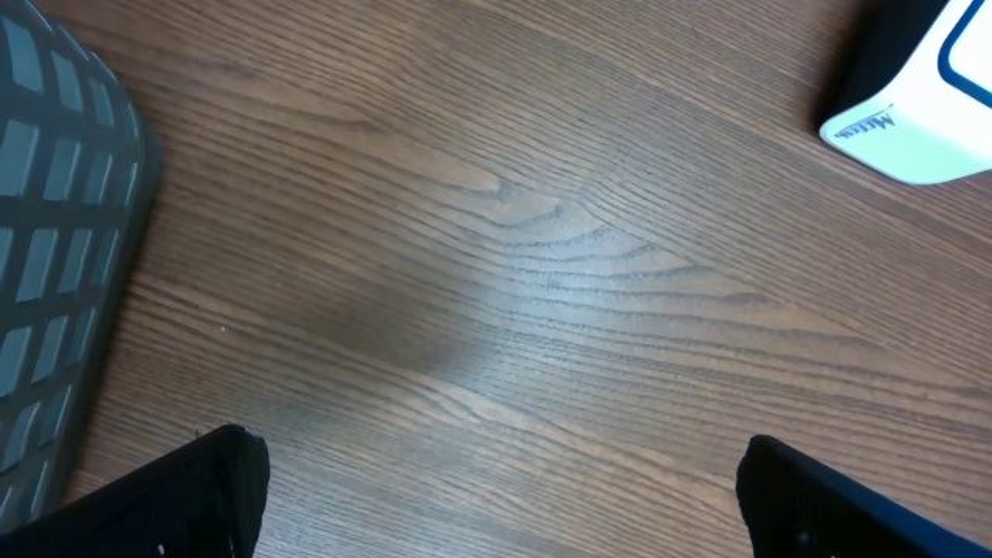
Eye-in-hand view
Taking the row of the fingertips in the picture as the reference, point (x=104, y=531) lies below it.
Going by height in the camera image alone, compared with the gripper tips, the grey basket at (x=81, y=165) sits higher.
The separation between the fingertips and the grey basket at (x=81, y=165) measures 193mm.
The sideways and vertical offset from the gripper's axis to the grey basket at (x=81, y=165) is 154mm to the left and 30mm up.
